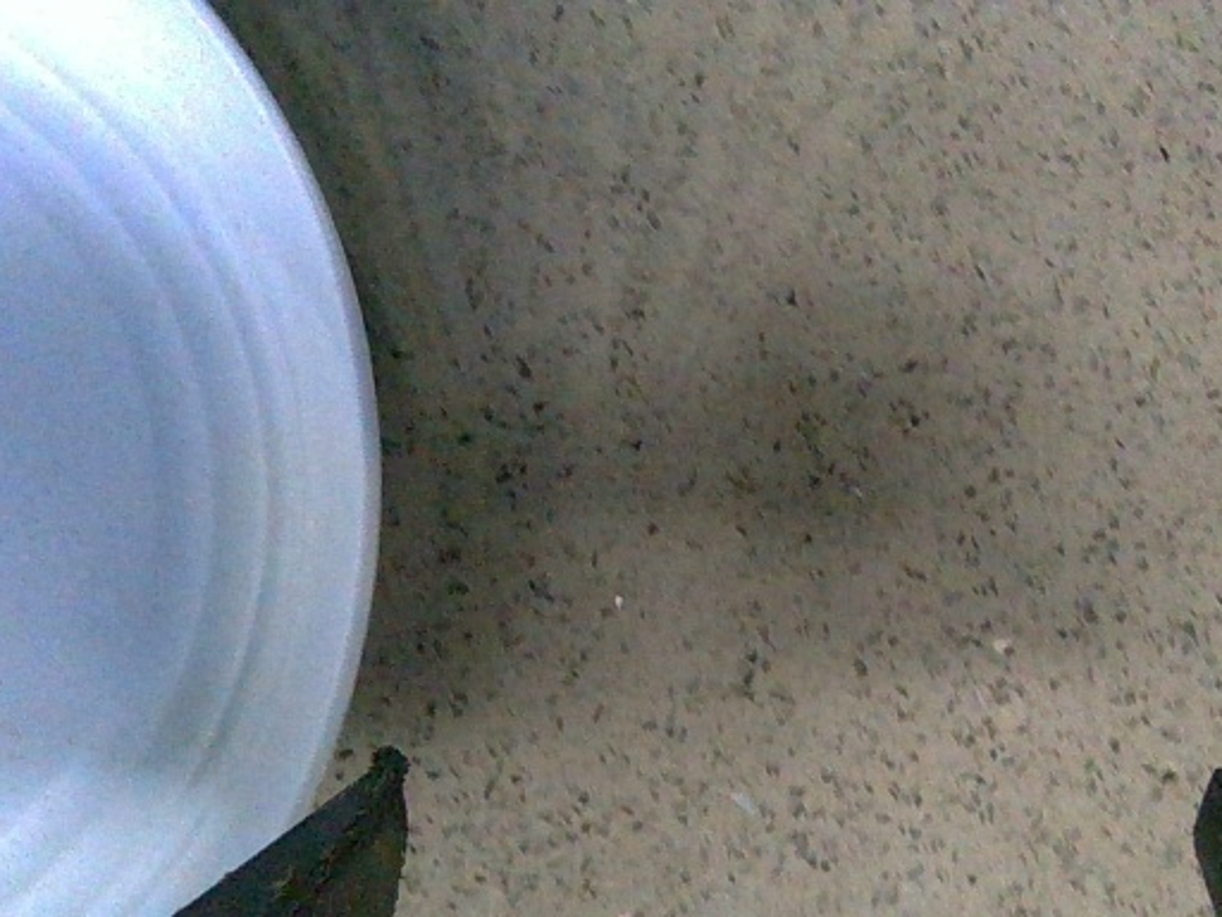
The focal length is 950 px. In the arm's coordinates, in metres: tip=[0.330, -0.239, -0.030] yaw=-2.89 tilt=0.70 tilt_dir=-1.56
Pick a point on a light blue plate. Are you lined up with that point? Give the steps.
Light blue plate: at (120, 478)
Spot straight below the gripper: (685, 768)
Error right in the picture ≈ -0.091 m
Error up in the picture ≈ 0.043 m
Picture right, in the arm's axes = (cos(yaw), sin(yaw)) = (cos(-2.89), sin(-2.89)) = (-0.969, -0.249)
Picture up, in the arm's axes = (-sin(yaw), cos(yaw)) = (0.249, -0.969)
Move = error right * picture right + error up * picture up = -0.091 * (-0.969, -0.249) + 0.043 * (0.249, -0.969) = (0.099, -0.019) m
Goal = tip + move = (0.330, -0.239) + (0.099, -0.019) = (0.429, -0.258) m
Length of the move = sqrt(0.099^2 + (-0.019)^2) = 0.101 m
Lined up (within 0.02 m)? 0.101 >= 0.02, so no
